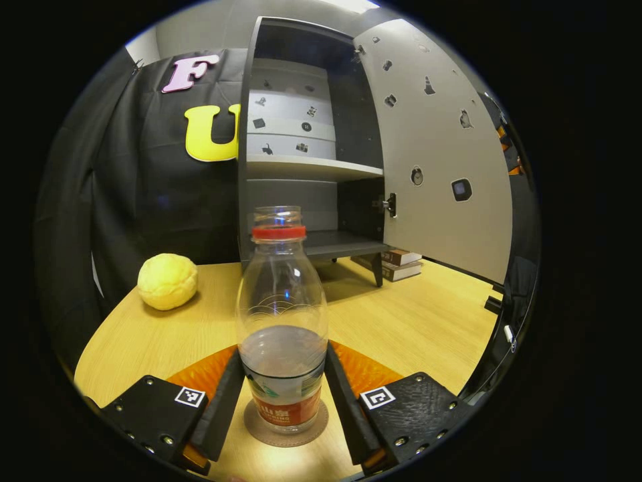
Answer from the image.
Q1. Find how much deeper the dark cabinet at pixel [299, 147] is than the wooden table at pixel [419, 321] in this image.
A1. Looks like 25.0 cm.

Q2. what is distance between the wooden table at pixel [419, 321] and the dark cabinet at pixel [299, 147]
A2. About 69.8 cm.

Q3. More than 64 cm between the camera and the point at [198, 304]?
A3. nope

